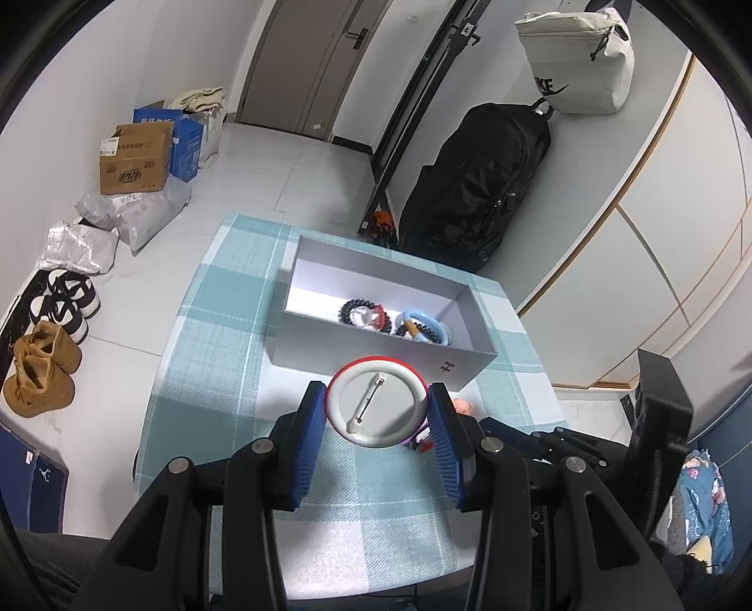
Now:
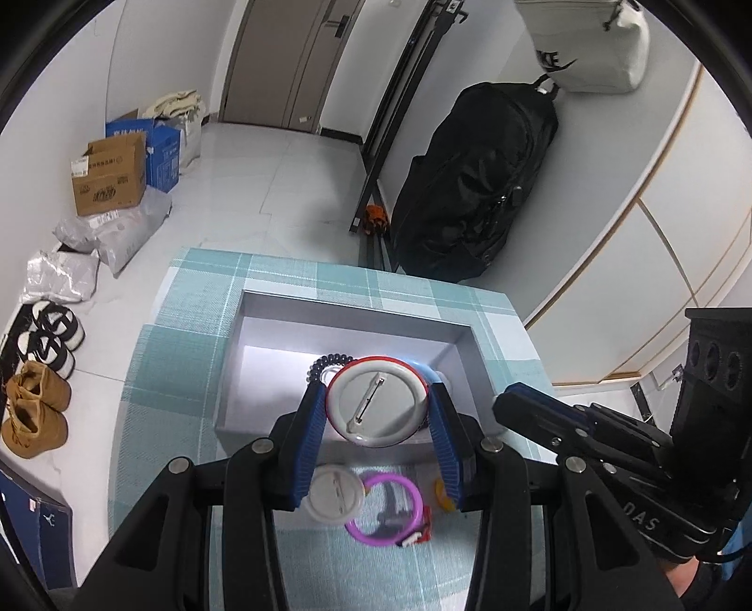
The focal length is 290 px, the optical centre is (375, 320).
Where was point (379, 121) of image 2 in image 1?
[390, 132]
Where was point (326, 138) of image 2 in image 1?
[338, 146]
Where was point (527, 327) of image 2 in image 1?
[518, 315]
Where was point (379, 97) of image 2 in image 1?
[391, 110]
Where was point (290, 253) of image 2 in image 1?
hidden
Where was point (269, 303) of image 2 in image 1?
[318, 248]
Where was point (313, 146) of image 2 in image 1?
[325, 153]
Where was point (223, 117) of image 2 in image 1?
[239, 118]
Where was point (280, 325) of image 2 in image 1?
[323, 269]
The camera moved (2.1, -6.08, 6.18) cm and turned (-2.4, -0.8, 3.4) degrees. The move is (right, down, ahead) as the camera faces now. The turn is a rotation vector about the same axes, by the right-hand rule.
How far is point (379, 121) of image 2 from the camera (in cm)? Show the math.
In image 1: (390, 132)
Lens distortion: too large to triangulate
Depth by eye ≈ 171.7 cm
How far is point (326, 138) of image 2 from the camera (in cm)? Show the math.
In image 1: (338, 146)
Lens distortion: too large to triangulate
Depth by eye ≈ 198.7 cm
